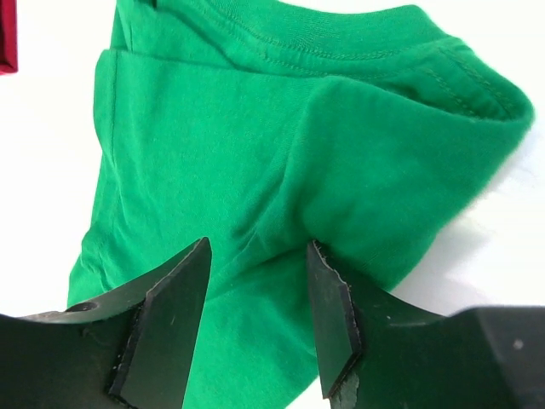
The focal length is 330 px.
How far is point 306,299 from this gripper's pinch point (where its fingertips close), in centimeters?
3.3

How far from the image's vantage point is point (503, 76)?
0.334 feet

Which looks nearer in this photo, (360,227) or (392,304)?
(392,304)

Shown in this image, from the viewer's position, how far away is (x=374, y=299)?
84 mm

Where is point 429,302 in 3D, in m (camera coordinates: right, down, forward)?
(0.058, 0.034, 0.122)

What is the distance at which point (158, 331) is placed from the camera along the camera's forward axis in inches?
3.27

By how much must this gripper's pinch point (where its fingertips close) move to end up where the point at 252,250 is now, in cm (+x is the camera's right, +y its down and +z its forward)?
(-0.4, 0.4, 1.4)

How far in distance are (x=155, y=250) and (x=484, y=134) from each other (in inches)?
7.76

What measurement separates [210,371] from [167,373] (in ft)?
0.38

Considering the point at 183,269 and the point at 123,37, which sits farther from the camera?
the point at 123,37

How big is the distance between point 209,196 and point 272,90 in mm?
67

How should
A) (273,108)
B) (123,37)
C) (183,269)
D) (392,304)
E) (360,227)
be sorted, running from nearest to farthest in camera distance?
(392,304)
(183,269)
(360,227)
(273,108)
(123,37)

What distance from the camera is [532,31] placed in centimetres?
9.7

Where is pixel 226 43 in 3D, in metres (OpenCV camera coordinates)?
(-0.024, -0.086, 0.171)

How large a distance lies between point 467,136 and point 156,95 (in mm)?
174

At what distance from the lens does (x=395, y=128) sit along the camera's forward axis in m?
0.12

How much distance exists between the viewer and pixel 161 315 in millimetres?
85

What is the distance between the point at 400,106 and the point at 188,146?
4.72 inches

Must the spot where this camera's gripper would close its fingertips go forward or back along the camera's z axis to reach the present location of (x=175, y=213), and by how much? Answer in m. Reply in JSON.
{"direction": "forward", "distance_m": 0.056}

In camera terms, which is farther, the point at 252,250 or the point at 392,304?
the point at 252,250

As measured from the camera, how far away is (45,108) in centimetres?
32.9

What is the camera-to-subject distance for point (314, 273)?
12.9cm

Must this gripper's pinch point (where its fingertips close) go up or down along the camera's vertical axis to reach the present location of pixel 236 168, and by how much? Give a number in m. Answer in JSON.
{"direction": "up", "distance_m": 0.038}

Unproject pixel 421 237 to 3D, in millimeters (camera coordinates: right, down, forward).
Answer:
(53, 10, 119)

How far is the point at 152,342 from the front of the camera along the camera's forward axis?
0.260 ft

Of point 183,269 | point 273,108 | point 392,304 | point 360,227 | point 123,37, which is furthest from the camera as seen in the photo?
point 123,37

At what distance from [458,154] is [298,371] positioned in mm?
118
